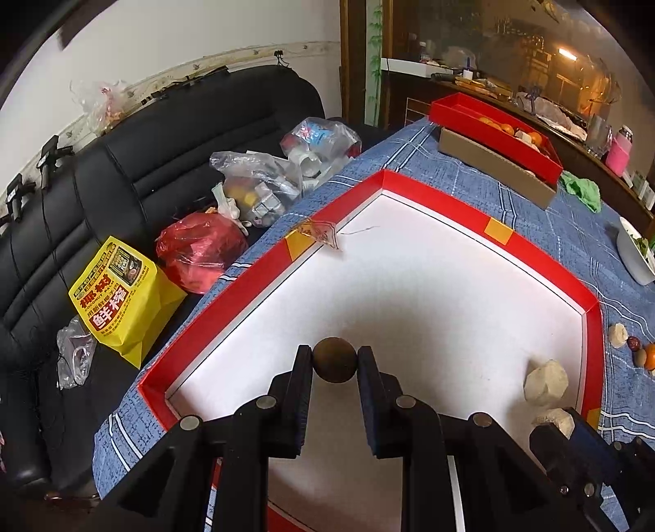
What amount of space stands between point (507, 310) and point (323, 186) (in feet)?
0.702

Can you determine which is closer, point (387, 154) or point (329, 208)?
point (329, 208)

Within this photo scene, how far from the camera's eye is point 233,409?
0.394 feet

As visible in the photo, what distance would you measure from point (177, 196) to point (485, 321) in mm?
886

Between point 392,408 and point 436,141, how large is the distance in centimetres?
43.5

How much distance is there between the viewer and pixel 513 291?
0.555 feet

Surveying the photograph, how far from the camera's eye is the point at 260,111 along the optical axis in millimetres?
787

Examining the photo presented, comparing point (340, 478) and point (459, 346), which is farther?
point (459, 346)

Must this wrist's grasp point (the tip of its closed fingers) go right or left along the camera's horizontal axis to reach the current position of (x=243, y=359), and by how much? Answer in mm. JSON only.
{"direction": "left", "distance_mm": 50}

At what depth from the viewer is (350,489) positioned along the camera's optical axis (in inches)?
3.83

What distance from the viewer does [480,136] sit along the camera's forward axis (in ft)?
0.927

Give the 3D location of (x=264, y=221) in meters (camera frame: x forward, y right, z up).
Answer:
(0.687, -0.185, 0.197)

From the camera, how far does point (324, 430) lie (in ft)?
0.381

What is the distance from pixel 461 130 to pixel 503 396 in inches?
14.79

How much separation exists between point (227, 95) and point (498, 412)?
1.099 meters

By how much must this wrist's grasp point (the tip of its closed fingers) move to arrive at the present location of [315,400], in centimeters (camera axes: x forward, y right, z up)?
(-0.5, -0.7, -2.5)

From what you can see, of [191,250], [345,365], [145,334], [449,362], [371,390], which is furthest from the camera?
[191,250]

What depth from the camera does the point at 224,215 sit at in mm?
655

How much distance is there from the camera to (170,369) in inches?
4.41

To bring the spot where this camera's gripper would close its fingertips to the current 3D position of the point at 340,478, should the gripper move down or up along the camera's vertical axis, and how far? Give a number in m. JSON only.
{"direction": "down", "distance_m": 0.060}

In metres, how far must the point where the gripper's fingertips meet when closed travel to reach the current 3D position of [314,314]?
0.034

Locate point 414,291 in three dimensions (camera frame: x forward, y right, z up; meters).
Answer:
(0.169, 0.059, -0.001)

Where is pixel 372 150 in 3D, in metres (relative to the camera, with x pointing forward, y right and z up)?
(0.309, 0.061, 0.195)

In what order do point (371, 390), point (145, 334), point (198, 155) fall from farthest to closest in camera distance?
point (198, 155) > point (145, 334) > point (371, 390)

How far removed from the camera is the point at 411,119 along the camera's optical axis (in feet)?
2.839

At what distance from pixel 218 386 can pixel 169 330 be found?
48.9 centimetres
